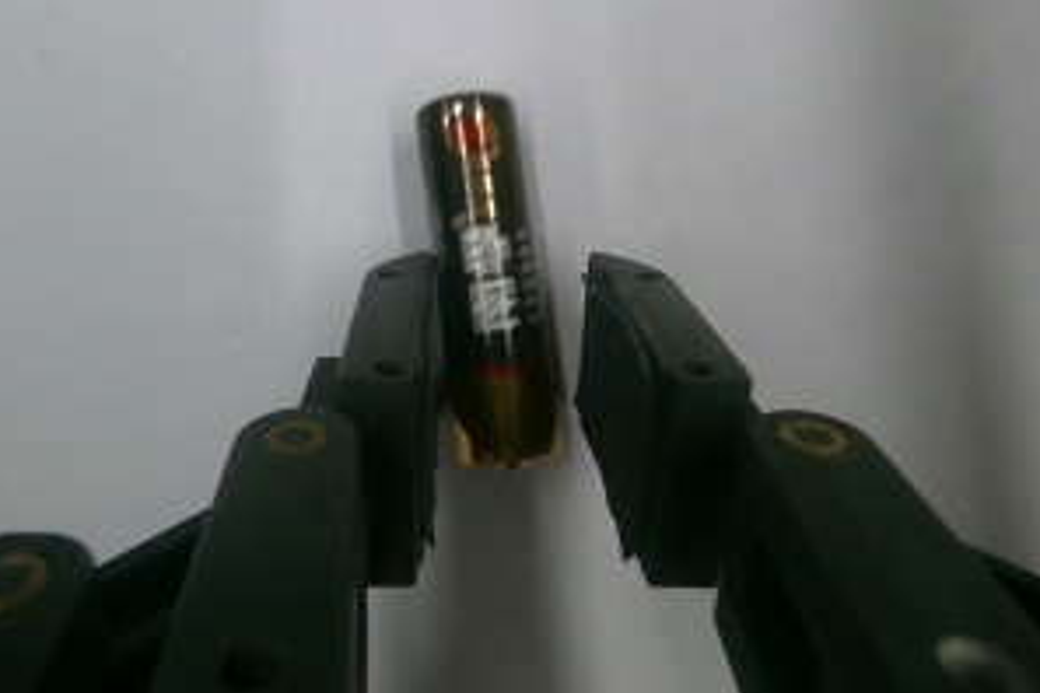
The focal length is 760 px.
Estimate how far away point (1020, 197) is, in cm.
11.3
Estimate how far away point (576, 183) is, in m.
0.114
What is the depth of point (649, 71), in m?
0.116
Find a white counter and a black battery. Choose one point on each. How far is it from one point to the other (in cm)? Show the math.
White counter: at (64, 145), depth ≈ 11.6 cm
Black battery: at (491, 281), depth ≈ 8.9 cm
Difference across the image ≈ 6.7 cm
Depth difference = 11.6 − 8.9 = 2.7 cm
Distance = √(difference across the image² + depth difference²) = √(6.7² + 2.7²) = 7.2 cm
